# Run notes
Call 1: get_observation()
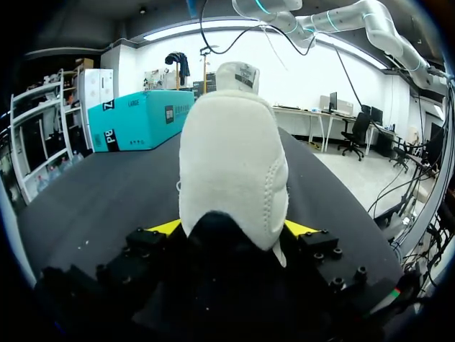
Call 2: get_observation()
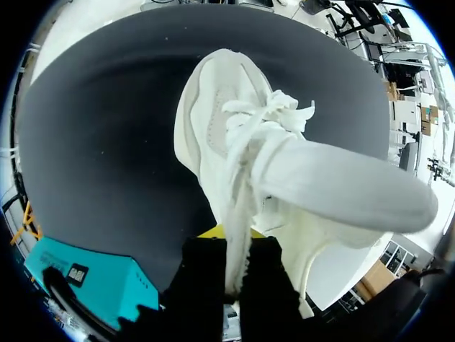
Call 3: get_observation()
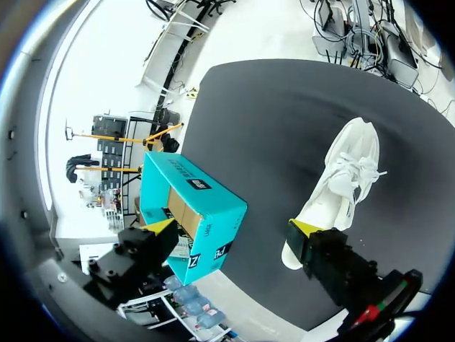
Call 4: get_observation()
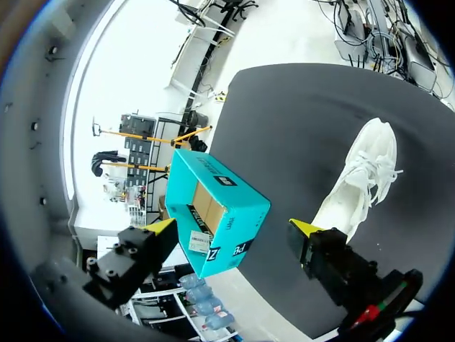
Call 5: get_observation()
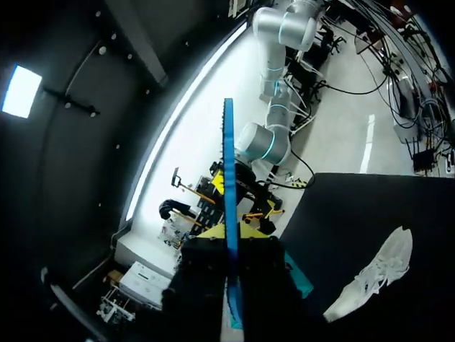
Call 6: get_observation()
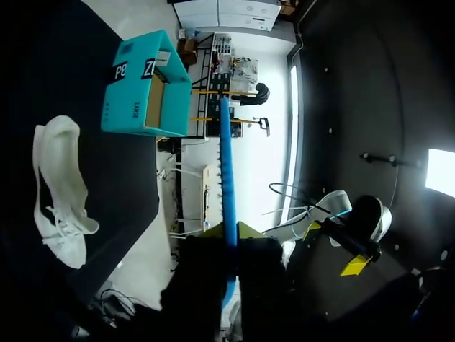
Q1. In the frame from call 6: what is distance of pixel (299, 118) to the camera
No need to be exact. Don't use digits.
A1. Two hundred seventy-seven centimetres

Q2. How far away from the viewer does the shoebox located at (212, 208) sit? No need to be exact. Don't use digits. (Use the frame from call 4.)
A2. Sixty-one centimetres

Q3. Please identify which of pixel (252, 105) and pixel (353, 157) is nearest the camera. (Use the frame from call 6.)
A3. Pixel (353, 157)

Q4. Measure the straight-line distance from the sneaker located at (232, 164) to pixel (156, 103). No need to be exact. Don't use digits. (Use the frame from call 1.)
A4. Thirty-nine centimetres

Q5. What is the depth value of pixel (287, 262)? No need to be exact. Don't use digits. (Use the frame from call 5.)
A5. Forty-eight centimetres

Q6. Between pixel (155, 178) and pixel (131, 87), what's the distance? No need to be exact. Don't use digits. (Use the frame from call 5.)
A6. Two hundred eight centimetres

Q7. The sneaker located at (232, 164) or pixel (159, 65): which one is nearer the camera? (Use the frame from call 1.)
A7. The sneaker located at (232, 164)

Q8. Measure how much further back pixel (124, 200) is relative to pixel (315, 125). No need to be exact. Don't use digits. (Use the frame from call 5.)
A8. Fifty-two centimetres

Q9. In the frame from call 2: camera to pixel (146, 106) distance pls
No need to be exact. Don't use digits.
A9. Fifteen centimetres

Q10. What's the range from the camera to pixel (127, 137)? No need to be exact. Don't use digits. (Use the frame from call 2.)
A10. Sixteen centimetres

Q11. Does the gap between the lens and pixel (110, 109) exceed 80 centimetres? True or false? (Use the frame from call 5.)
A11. True

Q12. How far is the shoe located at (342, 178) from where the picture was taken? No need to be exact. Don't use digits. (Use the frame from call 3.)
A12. Fifteen centimetres

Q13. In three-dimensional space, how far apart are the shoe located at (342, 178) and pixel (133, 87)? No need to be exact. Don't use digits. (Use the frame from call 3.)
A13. Three hundred ten centimetres

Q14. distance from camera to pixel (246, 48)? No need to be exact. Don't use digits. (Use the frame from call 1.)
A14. Two hundred thirty-four centimetres

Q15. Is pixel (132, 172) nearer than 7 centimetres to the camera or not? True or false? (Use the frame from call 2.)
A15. False

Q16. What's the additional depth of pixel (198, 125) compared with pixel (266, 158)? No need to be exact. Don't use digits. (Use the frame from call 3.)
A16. Nineteen centimetres

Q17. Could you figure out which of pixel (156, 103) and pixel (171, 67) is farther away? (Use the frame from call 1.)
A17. Pixel (171, 67)

